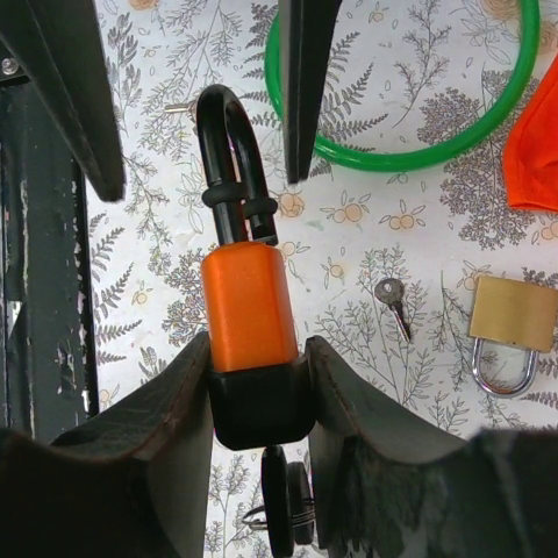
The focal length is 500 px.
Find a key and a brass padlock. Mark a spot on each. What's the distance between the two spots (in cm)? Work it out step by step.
Key: pixel (388, 291), depth ≈ 33.4 cm
Brass padlock: pixel (515, 307), depth ≈ 30.2 cm
Offset in the image plane ≈ 7.0 cm
Depth offset = 33.4 - 30.2 = 3.2 cm
Total distance = sqrt(offset in the image plane^2 + depth offset^2) = sqrt(7.0^2 + 3.2^2) = 7.7 cm
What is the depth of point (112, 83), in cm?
40.2
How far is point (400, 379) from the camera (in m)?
0.322
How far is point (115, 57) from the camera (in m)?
0.406
